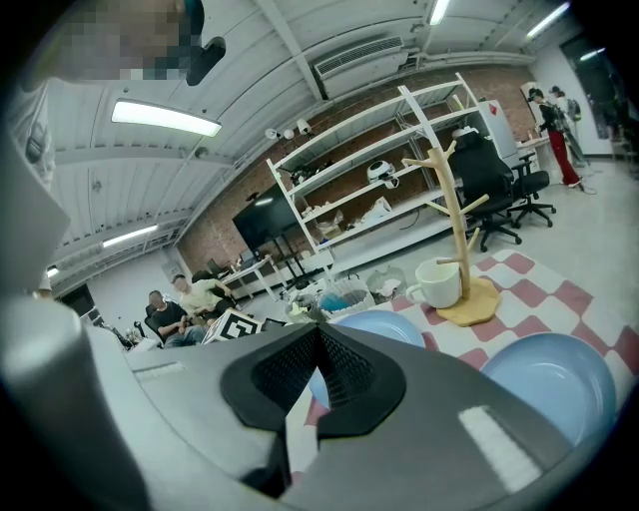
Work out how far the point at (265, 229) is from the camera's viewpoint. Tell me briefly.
The point at (265, 229) sits about 2.37 m away.

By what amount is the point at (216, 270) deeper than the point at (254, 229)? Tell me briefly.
by 0.58 m

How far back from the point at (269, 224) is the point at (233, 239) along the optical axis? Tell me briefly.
by 0.81 m

